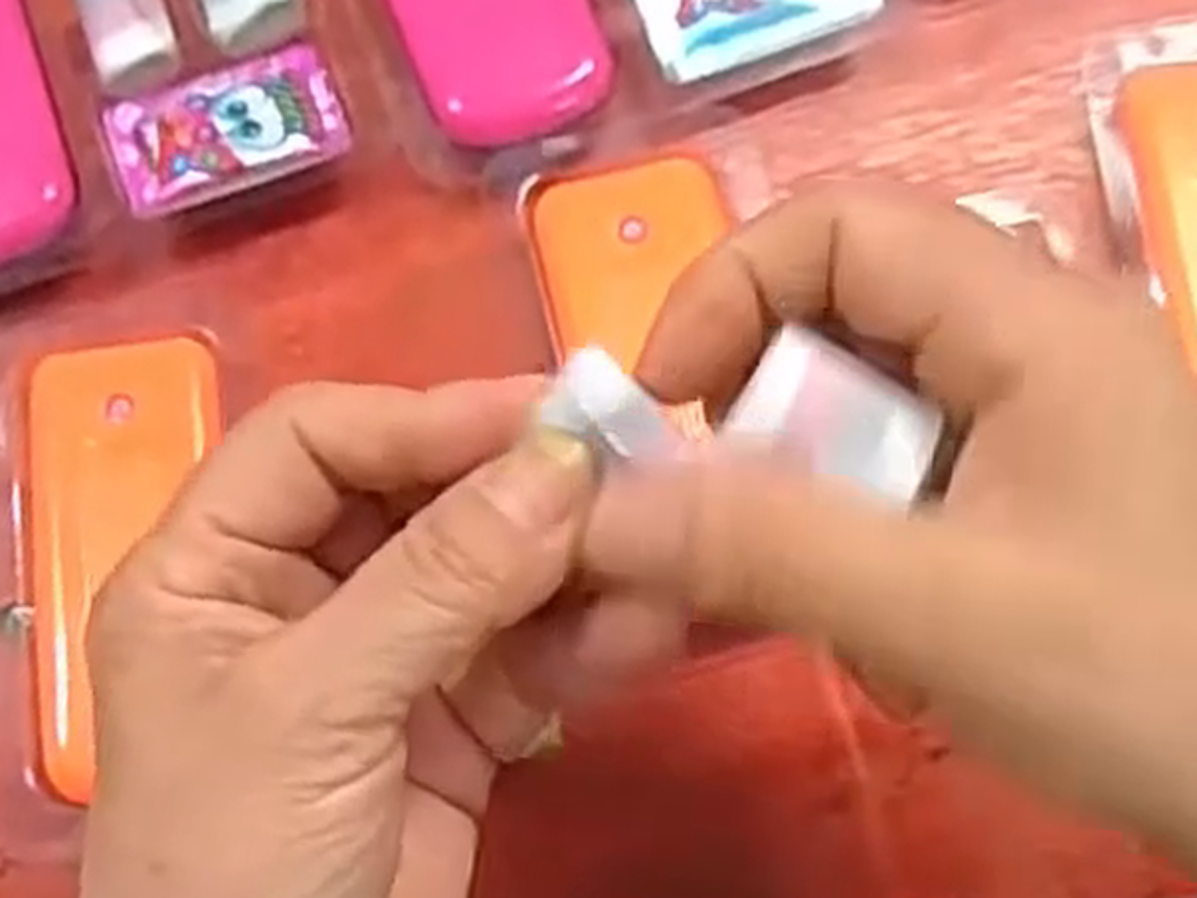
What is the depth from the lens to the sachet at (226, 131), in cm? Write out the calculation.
Opposite edges: (110, 167), (338, 95)
True size across the view ≈ 5.6 cm
Apparent size = √((338 - 110)² + (167 - 95)²) = 239 px
Focal length ≈ 1500 px
Distance from the camera = focal length · true size / apparent size = 1500 · 5.6 / 239 = 35.1 cm
